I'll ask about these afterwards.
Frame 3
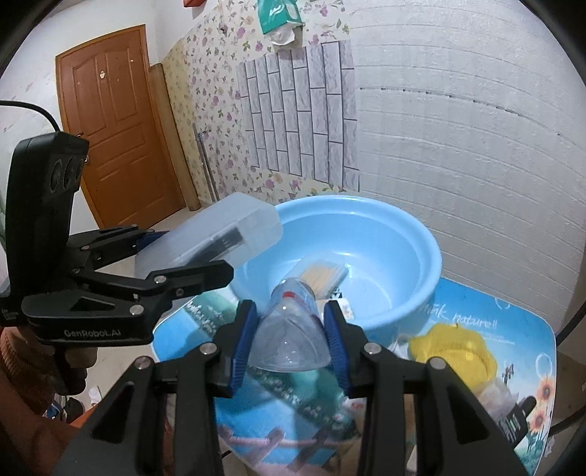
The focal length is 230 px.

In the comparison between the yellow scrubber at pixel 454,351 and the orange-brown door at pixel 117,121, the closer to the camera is the yellow scrubber.
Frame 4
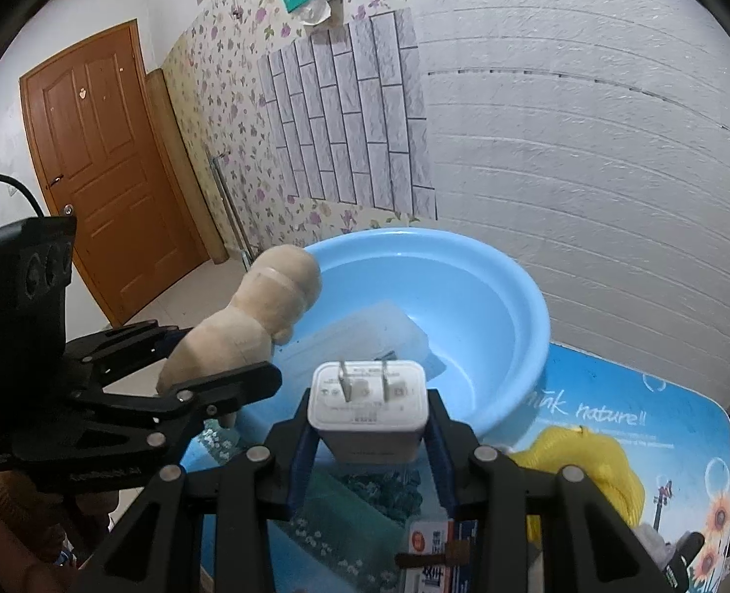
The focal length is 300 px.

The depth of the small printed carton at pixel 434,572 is 11 cm.
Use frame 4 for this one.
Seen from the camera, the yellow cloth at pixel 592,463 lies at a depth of 12 cm.
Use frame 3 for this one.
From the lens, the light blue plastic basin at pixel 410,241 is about 27 cm away.
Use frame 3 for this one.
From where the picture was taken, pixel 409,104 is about 51 cm away.
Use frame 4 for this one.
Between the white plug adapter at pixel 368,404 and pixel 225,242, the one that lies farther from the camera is pixel 225,242.
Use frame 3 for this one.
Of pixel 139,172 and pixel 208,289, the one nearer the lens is pixel 208,289.
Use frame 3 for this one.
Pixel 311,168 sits 94 cm from the camera.
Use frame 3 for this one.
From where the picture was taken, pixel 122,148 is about 137 cm away.
